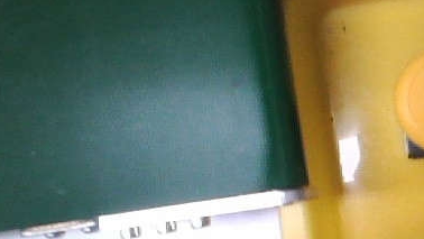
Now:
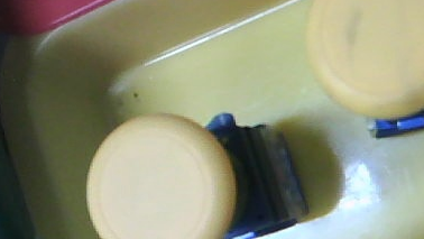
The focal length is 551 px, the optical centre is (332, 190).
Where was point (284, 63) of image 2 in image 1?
out of view
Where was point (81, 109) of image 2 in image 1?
[305, 29]
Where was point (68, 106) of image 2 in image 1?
[301, 23]
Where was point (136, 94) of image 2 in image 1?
[344, 28]
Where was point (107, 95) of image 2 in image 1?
[321, 23]
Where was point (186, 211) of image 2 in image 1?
out of view
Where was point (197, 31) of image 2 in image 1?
out of view
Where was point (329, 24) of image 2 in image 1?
out of view
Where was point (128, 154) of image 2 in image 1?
out of view
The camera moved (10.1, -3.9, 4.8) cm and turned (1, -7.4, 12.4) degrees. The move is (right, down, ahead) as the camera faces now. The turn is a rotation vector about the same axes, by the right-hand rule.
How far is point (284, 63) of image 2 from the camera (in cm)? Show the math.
In image 1: out of view, so can't triangulate
Depth: about 20.7 cm
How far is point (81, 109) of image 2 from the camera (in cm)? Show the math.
In image 1: (305, 29)
Lens distortion: small
With the camera's turn undone = (305, 29) rotated by (-1, 7.4, -12.4) degrees = (343, 41)
Shift in x = 343 - 81 = 262 px
Pixels from centre = 343 - 332 = 11 px
Depth = (focal length * move right - pixels from centre * move ahead) / shift = (551 * 10.1 - 11 * 4.8) / 262 = (5565.1 - 52.8) / 262 = 5512.3 / 262 = 21.0 cm
